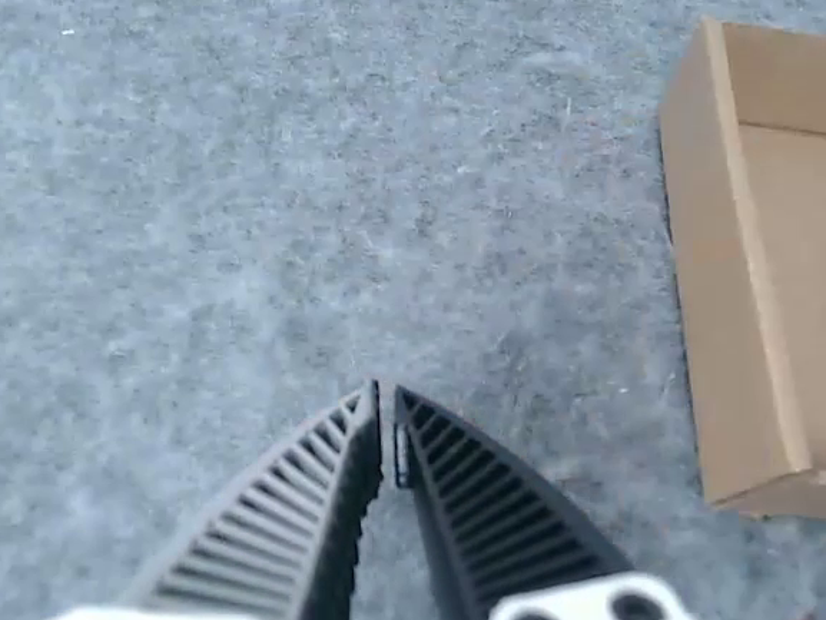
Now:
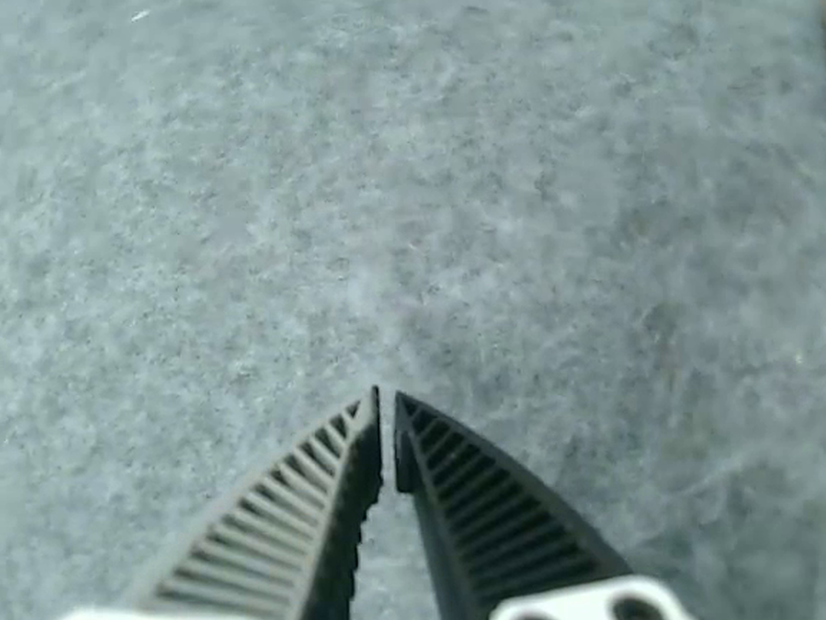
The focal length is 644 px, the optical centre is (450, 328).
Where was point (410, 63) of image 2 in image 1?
[315, 111]
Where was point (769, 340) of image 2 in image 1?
[601, 372]
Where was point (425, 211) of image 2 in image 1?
[313, 234]
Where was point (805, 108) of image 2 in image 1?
[641, 193]
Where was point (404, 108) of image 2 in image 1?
[305, 146]
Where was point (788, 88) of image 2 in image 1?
[628, 177]
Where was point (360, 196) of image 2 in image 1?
[253, 215]
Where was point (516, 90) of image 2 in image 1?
[406, 147]
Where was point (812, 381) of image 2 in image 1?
[633, 409]
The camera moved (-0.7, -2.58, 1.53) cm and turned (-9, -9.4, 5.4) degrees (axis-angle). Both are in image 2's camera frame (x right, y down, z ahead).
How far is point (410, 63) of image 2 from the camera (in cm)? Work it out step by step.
Match in image 1: (315, 111)
Lens distortion: small
With the camera's turn undone = (315, 111) rotated by (9, 9.4, -5.4) degrees = (392, 8)
Parallax in y = 8 - 63 = -55 px
Pixels from centre = 8 - 328 = -320 px
Depth = (focal length * move down - pixels from centre * move ahead) / parallax = (644 * (-2.58) - (-320) * 1.53) / (-55) = (-1661.52 - (-489.6)) / (-55) = -1171.92 / (-55) = 21.3 cm
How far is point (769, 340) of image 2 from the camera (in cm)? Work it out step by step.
Match in image 1: (601, 372)
Lens distortion: small
With the camera's turn undone = (601, 372) rotated by (9, 9.4, -5.4) degrees = (718, 250)
Parallax in y = 250 - 340 = -90 px
Pixels from centre = 250 - 328 = -78 px
Depth = (focal length * move down - pixels from centre * move ahead) / parallax = (644 * (-2.58) - (-78) * 1.53) / (-90) = (-1661.52 - (-119.34)) / (-90) = -1542.18 / (-90) = 17.1 cm
